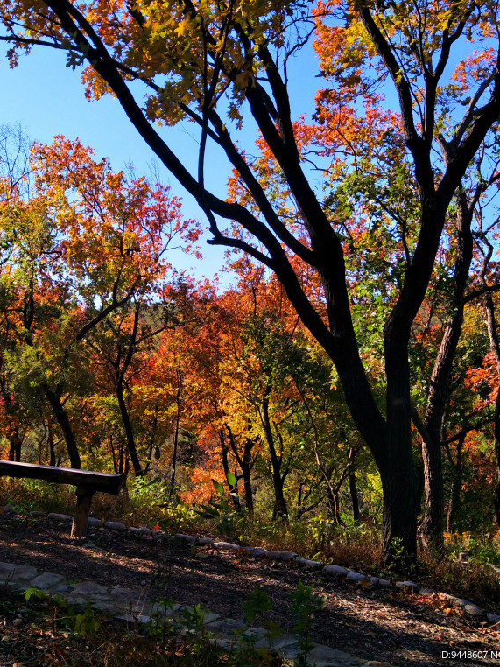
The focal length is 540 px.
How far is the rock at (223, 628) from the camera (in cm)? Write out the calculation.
Edge pixels: (206, 623), (240, 630)
Physical span: about 24.6 cm
Span in the image = sqrt((240 - 206)^2 + (630 - 623)^2) = 35 px
Depth = focal length * physical span / span in the image = 540 * 24.6 / 35 = 379.5 cm
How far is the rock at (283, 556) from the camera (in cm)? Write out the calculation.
Edge pixels: (266, 554), (297, 555)
Physical span: about 35.6 cm
Span in the image = sqrt((297 - 266)^2 + (555 - 554)^2) = 31 px
Depth = focal length * physical span / span in the image = 540 * 35.6 / 31 = 620.1 cm
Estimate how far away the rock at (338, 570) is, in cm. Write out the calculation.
Edge pixels: (323, 567), (348, 573)
Physical span: about 27.1 cm
Span in the image = sqrt((348 - 323)^2 + (573 - 567)^2) = 26 px
Depth = focal length * physical span / span in the image = 540 * 27.1 / 26 = 562.8 cm
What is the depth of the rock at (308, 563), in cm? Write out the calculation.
Edge pixels: (294, 559), (322, 566)
Physical span: about 31.2 cm
Span in the image = sqrt((322 - 294)^2 + (566 - 559)^2) = 29 px
Depth = focal length * physical span / span in the image = 540 * 31.2 / 29 = 581.0 cm
